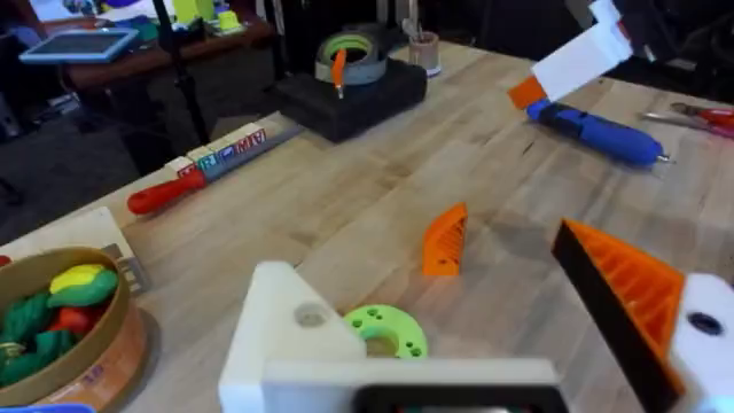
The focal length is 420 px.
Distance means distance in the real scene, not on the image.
Q: Calculate the distance from pixel (403, 341) to pixel (426, 48). Answer in a sentence.
A: The distance of pixel (403, 341) from pixel (426, 48) is about 0.641 meters.
Q: Calculate the distance from pixel (556, 332) to pixel (328, 121). Answer in a sentence.
A: The distance of pixel (556, 332) from pixel (328, 121) is about 0.438 meters.
Q: Calculate the distance from pixel (469, 53) to pixel (449, 232). Answer in a sentence.
A: The distance of pixel (469, 53) from pixel (449, 232) is about 0.680 meters.
Q: What depth does the camera see pixel (449, 232) at? Answer in a sentence.
A: Pixel (449, 232) sits 0.428 meters from the camera.
